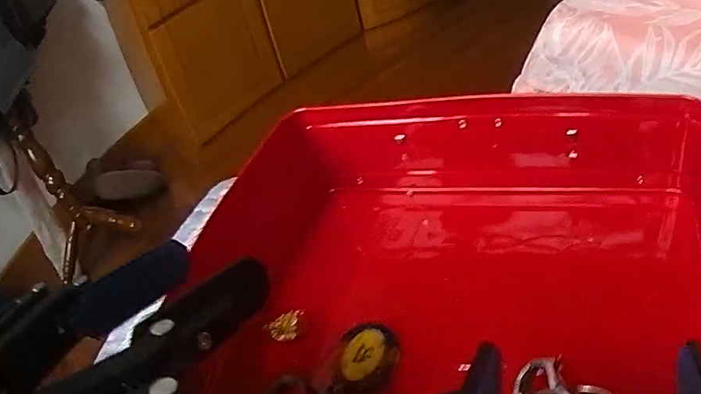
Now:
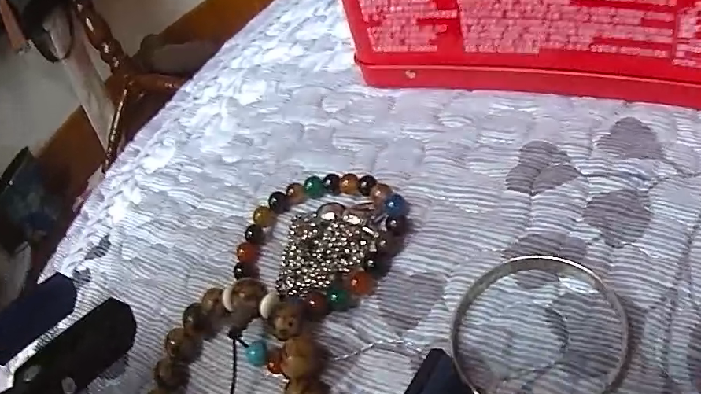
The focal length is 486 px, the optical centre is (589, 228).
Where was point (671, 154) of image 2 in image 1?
out of view
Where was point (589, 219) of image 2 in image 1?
out of view
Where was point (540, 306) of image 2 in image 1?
out of view
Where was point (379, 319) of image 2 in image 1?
out of view
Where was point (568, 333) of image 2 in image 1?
out of view
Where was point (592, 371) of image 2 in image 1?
out of view
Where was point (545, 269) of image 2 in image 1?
out of view
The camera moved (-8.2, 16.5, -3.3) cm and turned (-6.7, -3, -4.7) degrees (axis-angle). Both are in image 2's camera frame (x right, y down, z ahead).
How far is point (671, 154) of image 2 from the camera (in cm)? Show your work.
Match in image 1: out of view, so can't triangulate
Estimated depth ≈ 17.0 cm
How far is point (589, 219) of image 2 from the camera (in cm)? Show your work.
Match in image 1: out of view, so can't triangulate
Estimated depth ≈ 15.3 cm
